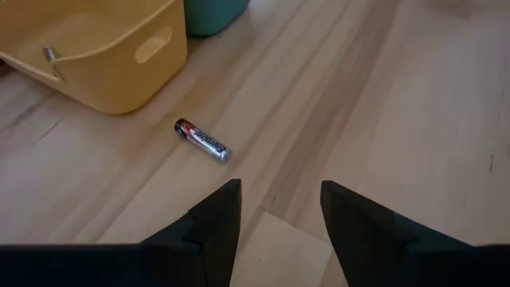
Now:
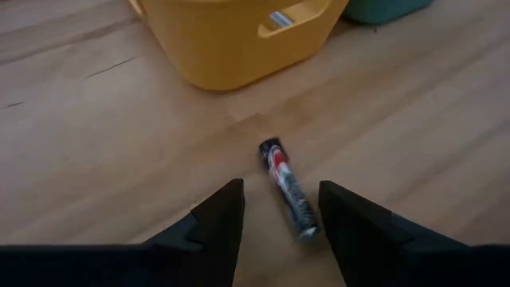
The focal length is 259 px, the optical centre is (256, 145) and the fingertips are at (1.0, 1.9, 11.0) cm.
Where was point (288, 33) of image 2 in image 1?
[156, 56]
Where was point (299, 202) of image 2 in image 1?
[210, 142]
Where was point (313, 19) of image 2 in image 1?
[168, 43]
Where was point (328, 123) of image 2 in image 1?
[212, 99]
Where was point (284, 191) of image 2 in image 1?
[200, 142]
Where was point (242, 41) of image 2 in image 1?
[130, 69]
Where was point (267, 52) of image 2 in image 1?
[150, 71]
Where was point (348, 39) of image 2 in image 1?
[205, 48]
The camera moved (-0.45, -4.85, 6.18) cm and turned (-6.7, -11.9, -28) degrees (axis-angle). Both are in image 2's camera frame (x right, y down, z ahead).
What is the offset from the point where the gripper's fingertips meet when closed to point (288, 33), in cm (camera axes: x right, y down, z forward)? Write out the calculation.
In image 1: (156, 56)
Lens distortion: small, but the shift is too small to rely on once the turn is undone
Estimated depth ≈ 10.7 cm
Right of the camera = (x - centre x) * depth / focal length = (288 - 256) * 10.7 / 259 = 1.3 cm
Down from the camera = (y - centre y) * depth / focal length = (33 - 145) * 10.7 / 259 = -4.6 cm
Offset = (right, down, depth) - fingertips = (1.3, -4.6, 10.7) - (1.0, 1.9, 11.0) = (0.3, -6.5, -0.3) cm
Between the fingers? no
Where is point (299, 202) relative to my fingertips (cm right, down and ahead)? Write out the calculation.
In image 1: (210, 142)
Lens distortion: small
Without the rotation = (210, 142) rotated by (6.7, 11.9, 28) degrees = (276, 104)
Parallax in y = 104 - 202 = -98 px
Pixels from centre = 104 - 145 = -41 px
Depth = (focal length * move down - pixels from centre * move ahead) / parallax = (259 * (-4.85) - (-41) * 6.18) / (-98) = (-1256.15 - (-253.38)) / (-98) = -1002.77 / (-98) = 10.2 cm
Right of the camera = (x - centre x) * depth / focal length = (299 - 256) * 10.2 / 259 = 1.7 cm
Down from the camera = (y - centre y) * depth / focal length = (202 - 145) * 10.2 / 259 = 2.2 cm
Offset = (right, down, depth) - fingertips = (1.7, 2.2, 10.2) - (1.0, 1.9, 11.0) = (0.7, 0.3, -0.8) cm
Between the fingers? yes
